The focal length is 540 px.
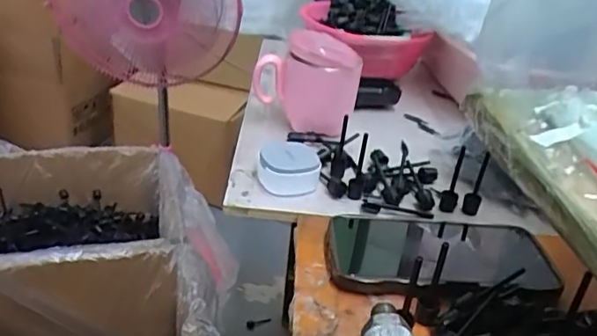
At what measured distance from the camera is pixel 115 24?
1.033 m

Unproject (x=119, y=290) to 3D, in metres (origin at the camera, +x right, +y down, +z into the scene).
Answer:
(-0.258, 0.177, 0.782)

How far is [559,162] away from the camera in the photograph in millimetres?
272

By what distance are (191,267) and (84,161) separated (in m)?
0.414

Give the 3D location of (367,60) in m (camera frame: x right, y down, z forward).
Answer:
(0.084, -0.131, 0.658)

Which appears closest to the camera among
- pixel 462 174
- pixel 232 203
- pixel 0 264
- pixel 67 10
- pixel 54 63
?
pixel 232 203

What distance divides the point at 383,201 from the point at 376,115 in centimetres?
20.5

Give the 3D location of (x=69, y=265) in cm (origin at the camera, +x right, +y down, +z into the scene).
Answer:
(-32.6, 13.8, 77.2)

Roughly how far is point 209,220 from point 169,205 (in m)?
0.209

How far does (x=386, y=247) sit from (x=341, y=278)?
0.110 meters

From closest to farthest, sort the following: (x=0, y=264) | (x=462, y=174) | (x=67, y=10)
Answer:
1. (x=462, y=174)
2. (x=0, y=264)
3. (x=67, y=10)

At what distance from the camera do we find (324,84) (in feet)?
1.860

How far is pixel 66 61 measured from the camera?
5.950ft

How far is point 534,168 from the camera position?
27.6 centimetres

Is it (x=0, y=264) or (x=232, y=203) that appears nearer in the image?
(x=232, y=203)

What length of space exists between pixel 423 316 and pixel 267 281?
111.1 cm

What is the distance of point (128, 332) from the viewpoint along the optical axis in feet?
2.616

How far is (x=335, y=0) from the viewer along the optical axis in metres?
0.782

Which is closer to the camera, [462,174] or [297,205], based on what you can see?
[297,205]

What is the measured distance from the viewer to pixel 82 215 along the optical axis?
1.002 metres

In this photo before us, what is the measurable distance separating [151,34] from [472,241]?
0.731 metres

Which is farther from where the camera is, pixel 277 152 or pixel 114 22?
pixel 114 22

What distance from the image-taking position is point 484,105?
35.2cm
